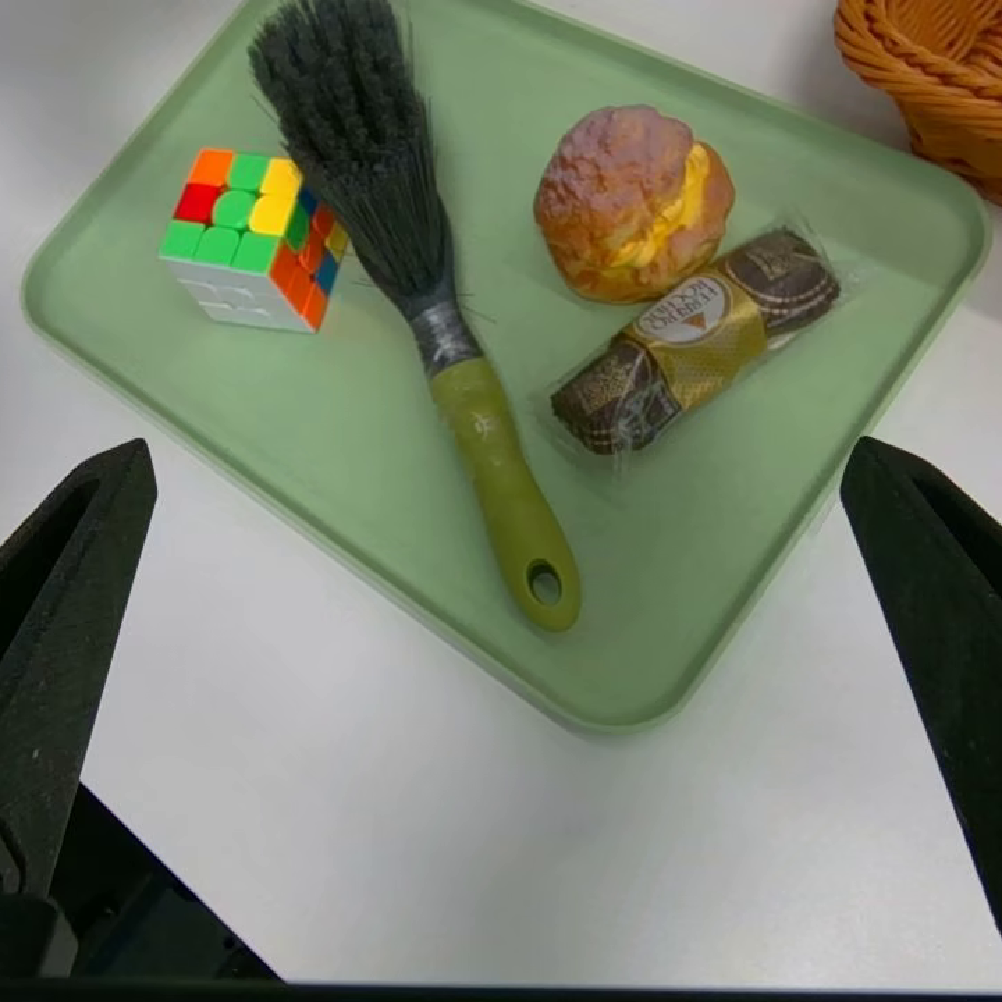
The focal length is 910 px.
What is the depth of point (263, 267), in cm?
36.8
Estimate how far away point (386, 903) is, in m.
0.338
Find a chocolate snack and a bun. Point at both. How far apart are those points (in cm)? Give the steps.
Chocolate snack: at (760, 294), depth ≈ 33.8 cm
Bun: at (636, 183), depth ≈ 34.1 cm
Offset in the image plane ≈ 6.3 cm
Depth offset = 34.1 - 33.8 = 0.3 cm
Straight-line distance = √(offset in the image plane² + depth offset²) = √(6.3² + 0.3²) = 6.3 cm
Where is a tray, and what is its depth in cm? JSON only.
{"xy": [302, 408], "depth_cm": 40.8}
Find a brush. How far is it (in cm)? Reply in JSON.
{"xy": [327, 50], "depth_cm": 38.2}
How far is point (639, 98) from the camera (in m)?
0.414
